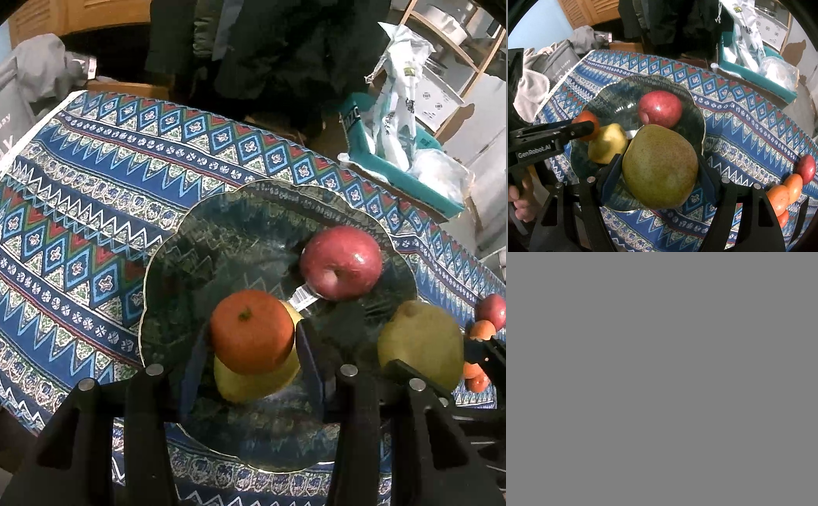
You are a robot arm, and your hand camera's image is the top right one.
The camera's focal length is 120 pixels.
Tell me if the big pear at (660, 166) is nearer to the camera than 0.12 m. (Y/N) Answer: Y.
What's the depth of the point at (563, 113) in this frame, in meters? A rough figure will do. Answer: About 0.29 m.
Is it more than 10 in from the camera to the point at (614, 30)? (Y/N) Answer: Y.
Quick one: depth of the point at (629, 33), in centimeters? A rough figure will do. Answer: About 45 cm.
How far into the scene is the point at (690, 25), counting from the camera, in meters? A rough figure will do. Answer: About 0.36 m.
